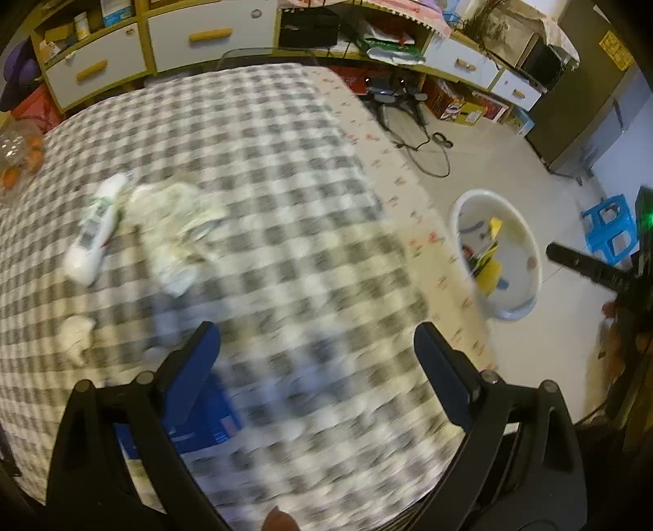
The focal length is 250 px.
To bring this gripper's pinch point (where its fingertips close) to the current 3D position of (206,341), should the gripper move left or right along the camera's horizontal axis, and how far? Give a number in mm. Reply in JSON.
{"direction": "left", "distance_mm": 46}

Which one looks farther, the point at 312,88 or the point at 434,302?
the point at 312,88

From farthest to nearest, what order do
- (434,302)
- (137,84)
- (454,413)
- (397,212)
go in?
(137,84), (397,212), (434,302), (454,413)

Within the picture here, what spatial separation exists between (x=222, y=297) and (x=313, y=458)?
14.0 cm

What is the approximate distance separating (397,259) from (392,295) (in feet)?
0.12

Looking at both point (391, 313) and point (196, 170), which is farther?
point (196, 170)

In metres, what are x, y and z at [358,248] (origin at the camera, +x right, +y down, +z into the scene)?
(0.036, -0.007, 0.213)

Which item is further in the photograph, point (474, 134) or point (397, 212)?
point (474, 134)

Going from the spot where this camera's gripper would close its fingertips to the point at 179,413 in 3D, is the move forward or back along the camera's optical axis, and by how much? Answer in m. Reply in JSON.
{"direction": "back", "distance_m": 0.066}

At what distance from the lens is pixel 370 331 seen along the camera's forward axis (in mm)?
186

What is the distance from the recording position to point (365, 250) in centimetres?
21.3

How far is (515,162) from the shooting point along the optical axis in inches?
36.49

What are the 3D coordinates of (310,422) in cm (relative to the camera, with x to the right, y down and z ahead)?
(-0.4, 11.9, 15.2)

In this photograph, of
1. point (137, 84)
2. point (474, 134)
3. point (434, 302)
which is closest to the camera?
point (434, 302)

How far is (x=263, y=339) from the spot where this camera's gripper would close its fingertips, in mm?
62

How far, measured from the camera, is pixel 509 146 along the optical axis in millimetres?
985

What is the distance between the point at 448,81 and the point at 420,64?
26.1cm

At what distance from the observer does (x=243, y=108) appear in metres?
0.27

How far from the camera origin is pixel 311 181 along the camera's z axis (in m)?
0.23

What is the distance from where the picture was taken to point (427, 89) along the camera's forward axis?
85.8cm

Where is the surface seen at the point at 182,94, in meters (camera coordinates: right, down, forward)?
(-0.192, -0.234, 0.267)

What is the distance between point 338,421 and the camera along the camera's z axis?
0.508ft

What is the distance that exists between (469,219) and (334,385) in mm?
335

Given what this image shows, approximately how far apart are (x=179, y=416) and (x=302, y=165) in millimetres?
232

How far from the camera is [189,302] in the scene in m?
0.17

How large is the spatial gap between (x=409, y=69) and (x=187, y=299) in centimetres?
108.2

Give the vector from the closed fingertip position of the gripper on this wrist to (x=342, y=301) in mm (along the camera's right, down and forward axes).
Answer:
(21, 0, 62)
